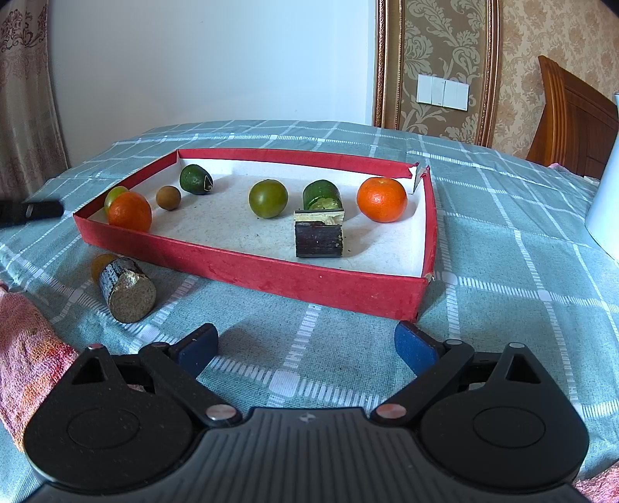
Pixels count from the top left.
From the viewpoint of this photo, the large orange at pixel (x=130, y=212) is 8 inches away.
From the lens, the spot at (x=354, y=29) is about 26 inches away.
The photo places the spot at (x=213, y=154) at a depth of 13 inches.
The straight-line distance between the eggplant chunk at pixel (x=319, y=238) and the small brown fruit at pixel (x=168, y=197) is 7 inches.
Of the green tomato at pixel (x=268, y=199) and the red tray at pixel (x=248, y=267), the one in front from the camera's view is the red tray.
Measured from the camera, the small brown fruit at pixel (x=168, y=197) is 10 inches away.
